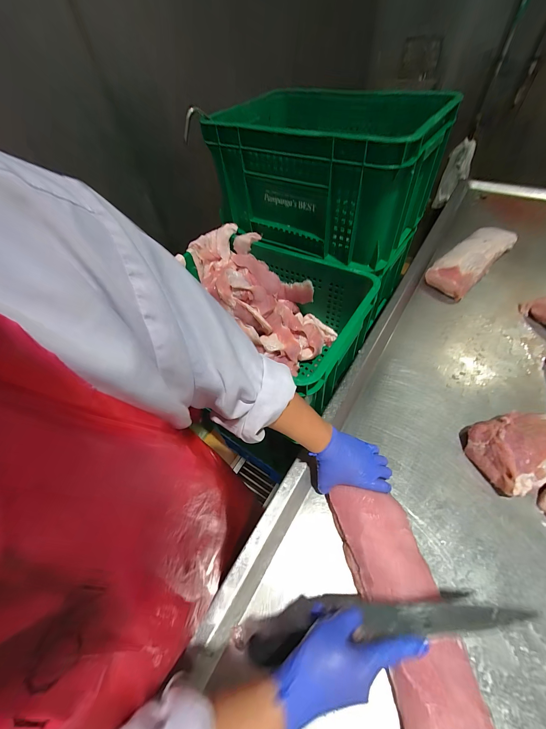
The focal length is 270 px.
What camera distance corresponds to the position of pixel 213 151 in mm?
649

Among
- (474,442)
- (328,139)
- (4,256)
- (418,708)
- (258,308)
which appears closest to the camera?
(4,256)

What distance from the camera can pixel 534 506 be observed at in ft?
1.616

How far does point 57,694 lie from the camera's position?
17.7 cm

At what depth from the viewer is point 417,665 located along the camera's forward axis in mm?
351

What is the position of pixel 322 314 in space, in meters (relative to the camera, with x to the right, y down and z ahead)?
(0.147, -0.149, 0.789)

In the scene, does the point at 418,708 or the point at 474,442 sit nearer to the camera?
the point at 418,708

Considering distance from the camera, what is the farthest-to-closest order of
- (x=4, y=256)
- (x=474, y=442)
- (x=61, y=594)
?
(x=474, y=442) > (x=61, y=594) > (x=4, y=256)

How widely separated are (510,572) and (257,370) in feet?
1.761

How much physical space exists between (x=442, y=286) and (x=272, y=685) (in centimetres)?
96.6

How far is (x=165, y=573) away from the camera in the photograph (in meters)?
0.277

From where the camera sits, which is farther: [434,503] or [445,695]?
[434,503]

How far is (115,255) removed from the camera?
0.695ft

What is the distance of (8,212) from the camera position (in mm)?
160

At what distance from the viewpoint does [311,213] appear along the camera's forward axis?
0.647 metres

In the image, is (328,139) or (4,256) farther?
(328,139)

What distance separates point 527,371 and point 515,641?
1.802 feet

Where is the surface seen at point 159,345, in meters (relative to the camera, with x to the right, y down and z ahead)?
(-0.107, -0.018, 0.250)

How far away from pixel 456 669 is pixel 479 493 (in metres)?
0.269

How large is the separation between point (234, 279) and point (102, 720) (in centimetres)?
72.5

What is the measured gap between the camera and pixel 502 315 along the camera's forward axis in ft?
2.619

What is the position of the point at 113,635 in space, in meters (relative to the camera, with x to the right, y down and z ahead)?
(-0.131, 0.221, 0.218)

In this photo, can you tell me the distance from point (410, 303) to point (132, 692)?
952 mm
